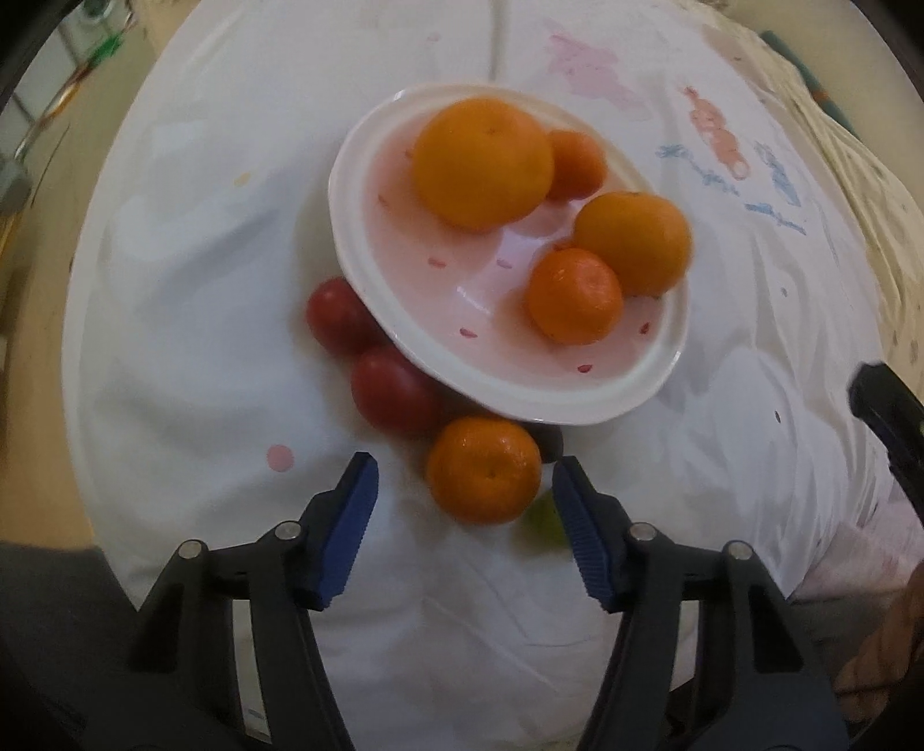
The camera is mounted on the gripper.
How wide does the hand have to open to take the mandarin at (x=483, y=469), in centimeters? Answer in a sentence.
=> From the image, the width of the mandarin at (x=483, y=469) is estimated at 4.3 centimeters.
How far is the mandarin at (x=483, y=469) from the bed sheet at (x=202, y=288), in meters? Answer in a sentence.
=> A straight line from the mandarin at (x=483, y=469) to the bed sheet at (x=202, y=288) would be 0.130 meters long.
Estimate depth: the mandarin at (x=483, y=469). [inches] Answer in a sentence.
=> The camera is separated from the mandarin at (x=483, y=469) by 4.6 inches.
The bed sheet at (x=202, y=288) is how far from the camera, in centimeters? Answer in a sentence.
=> From the lens, the bed sheet at (x=202, y=288) is about 11.2 centimeters away.
